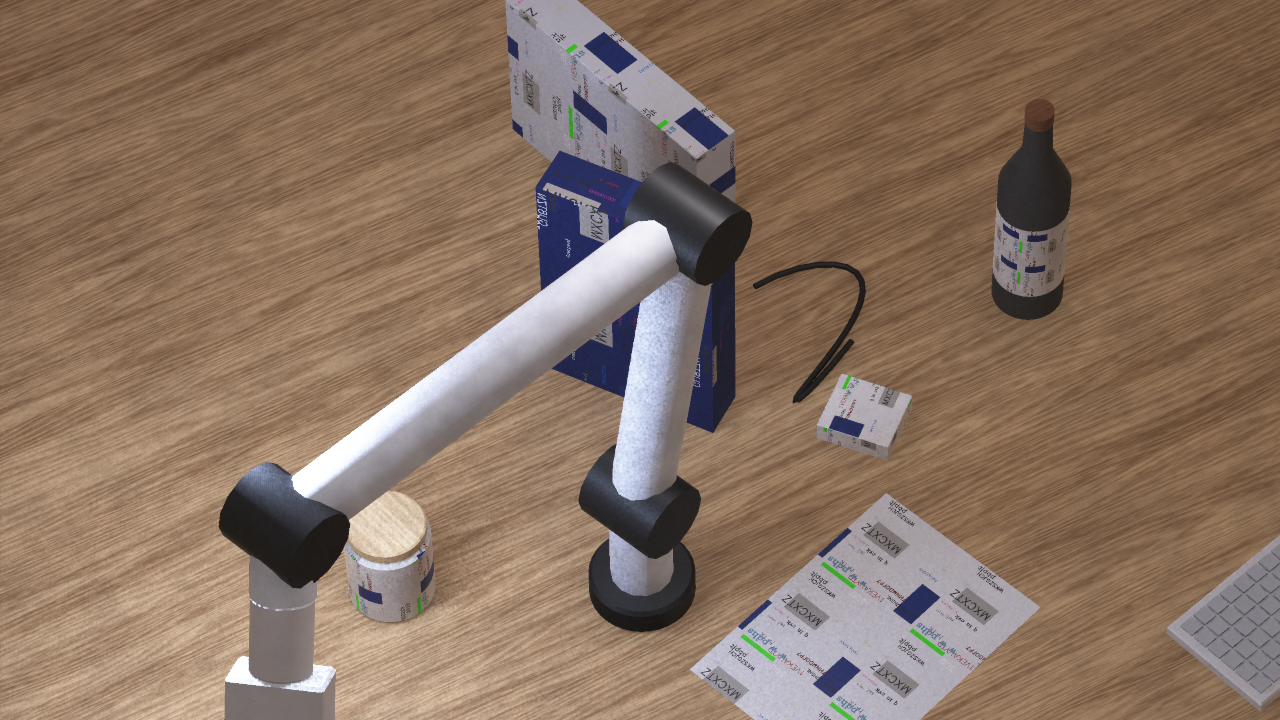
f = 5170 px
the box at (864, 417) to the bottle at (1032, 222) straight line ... 0.9 ft.
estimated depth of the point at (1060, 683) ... 17.0 ft.
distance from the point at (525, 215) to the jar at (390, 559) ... 1.8 ft.
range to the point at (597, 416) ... 17.7 ft.
